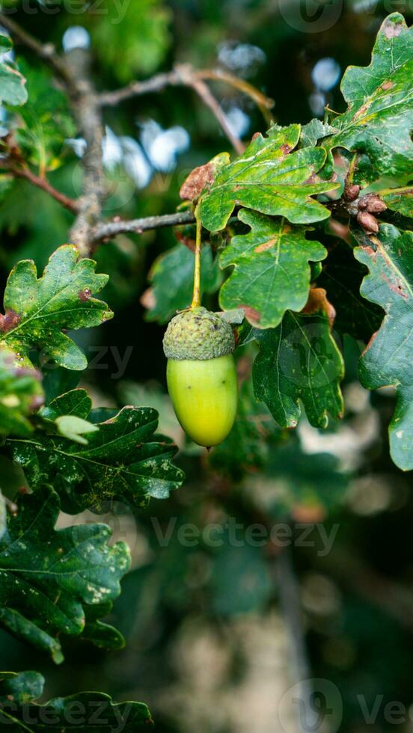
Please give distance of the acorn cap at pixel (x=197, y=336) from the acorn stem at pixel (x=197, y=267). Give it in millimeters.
16 mm.

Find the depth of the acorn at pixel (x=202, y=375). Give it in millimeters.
230 mm.

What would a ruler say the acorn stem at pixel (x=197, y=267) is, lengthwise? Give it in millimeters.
22 mm.

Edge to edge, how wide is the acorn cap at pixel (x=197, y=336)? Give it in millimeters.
16 mm.

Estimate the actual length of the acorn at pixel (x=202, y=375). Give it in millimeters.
32 mm.

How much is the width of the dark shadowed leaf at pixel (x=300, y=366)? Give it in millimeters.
21 mm.

